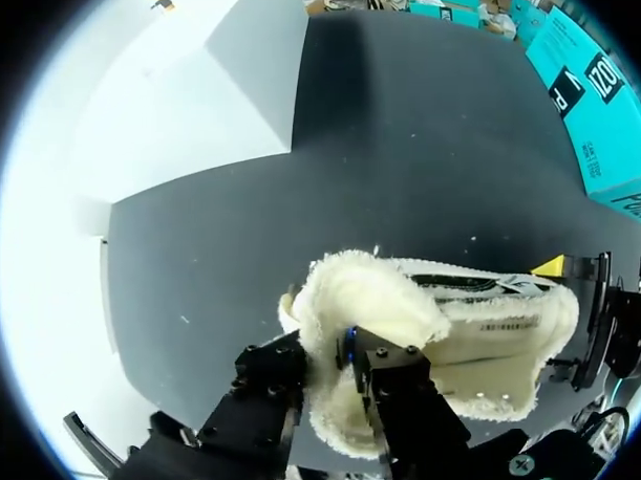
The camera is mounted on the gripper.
From where the picture was taken, the spot at pixel (171, 401) is about 22.3 cm away.
Checking the spot at pixel (380, 389) against the spot at pixel (277, 130), the farther from the camera turns out to be the spot at pixel (277, 130).
From the camera's viewpoint, the farther of the spot at pixel (171, 373) and the spot at pixel (269, 114) is the spot at pixel (171, 373).
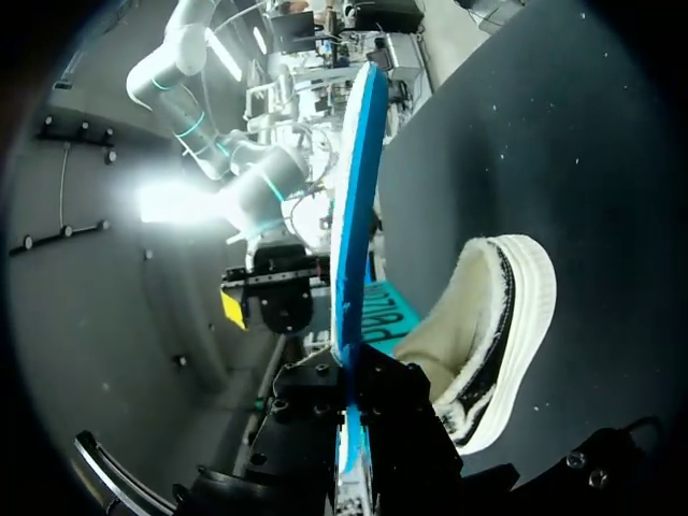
From where the picture was taken, the spot at pixel (216, 347) is about 292.1 cm away.
Checking the spot at pixel (457, 100) against the spot at pixel (456, 231), the farther from the camera turns out to be the spot at pixel (456, 231).
From the camera's viewpoint, the farther of the spot at pixel (299, 301) and the spot at pixel (385, 244) is the spot at pixel (385, 244).
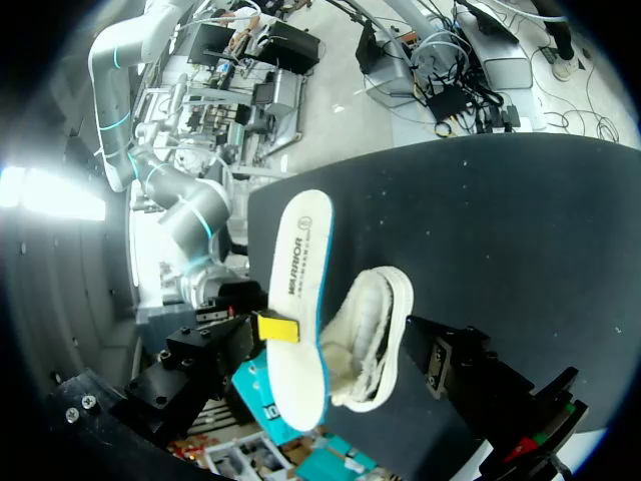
From where the picture was taken, the spot at pixel (277, 126) is about 184.2 cm away.
Checking the spot at pixel (282, 226) against the spot at pixel (173, 184), the farther from the camera turns out to be the spot at pixel (173, 184).
From the camera's viewpoint, the farther of the spot at pixel (441, 347) and the spot at pixel (238, 127) is the spot at pixel (238, 127).
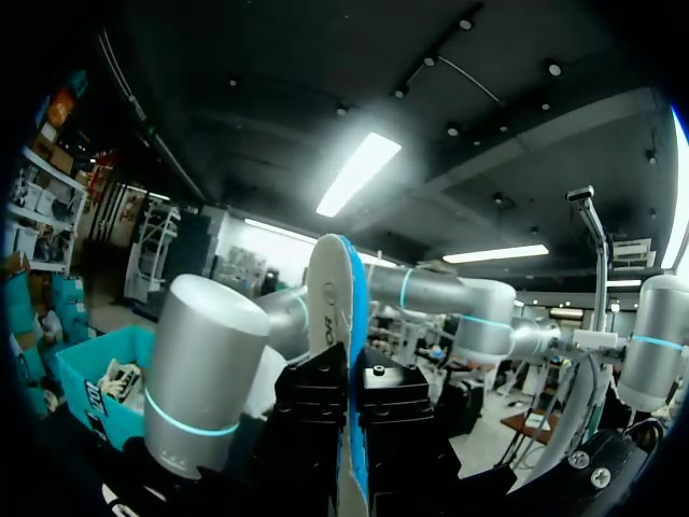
From where the picture was taken, the spot at pixel (434, 114) is about 172.8 cm away.
Checking the spot at pixel (347, 224) against the spot at pixel (535, 213), the farther from the camera turns out to be the spot at pixel (347, 224).
From the camera's viewpoint, the farther of the spot at pixel (230, 147) and the spot at pixel (348, 95) is the spot at pixel (230, 147).
